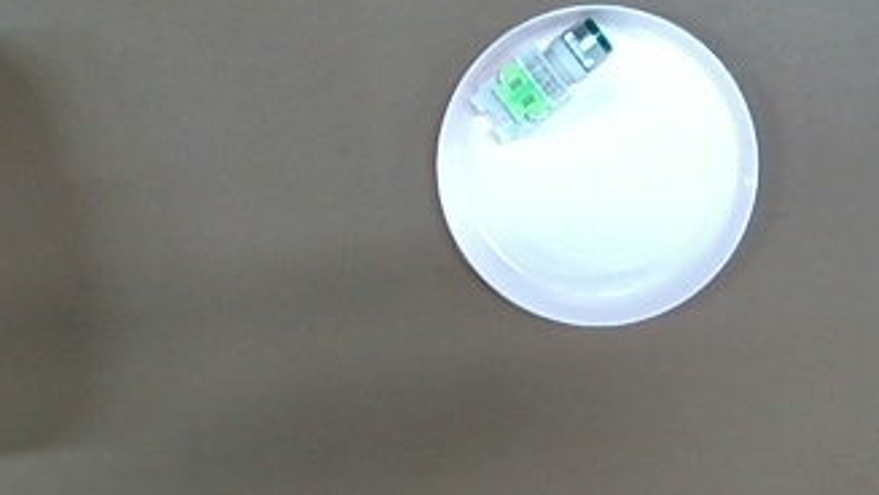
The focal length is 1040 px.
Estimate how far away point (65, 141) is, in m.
0.63
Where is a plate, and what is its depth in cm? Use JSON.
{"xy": [603, 216], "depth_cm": 61.5}
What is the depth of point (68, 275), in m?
0.63
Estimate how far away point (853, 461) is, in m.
0.62
